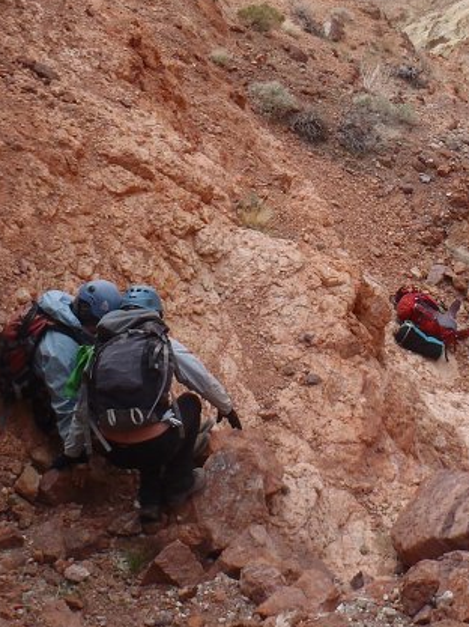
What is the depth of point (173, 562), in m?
4.844
